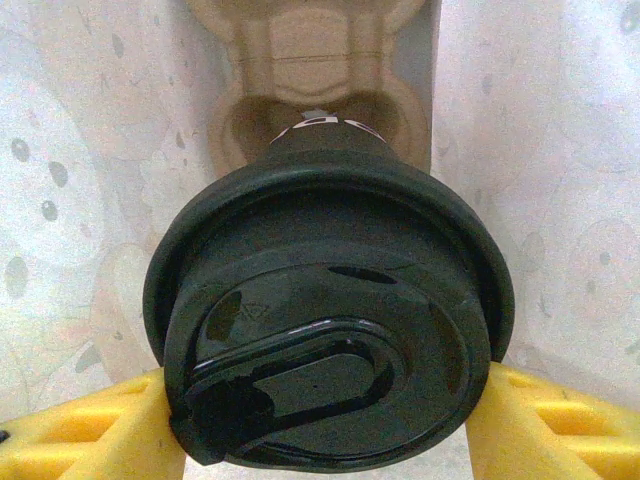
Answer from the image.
Input: what is distance between the dark-lidded cup at pixel (330,330) and point (402,248)
Measure in mm. No need to be exact. Format: JSON
Output: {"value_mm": 21}
Input: How far off is point (125,456) from whoever took this picture (mm)? No need to be exact. Format: JSON
Output: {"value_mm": 64}
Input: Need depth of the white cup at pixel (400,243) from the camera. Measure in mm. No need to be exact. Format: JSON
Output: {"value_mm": null}
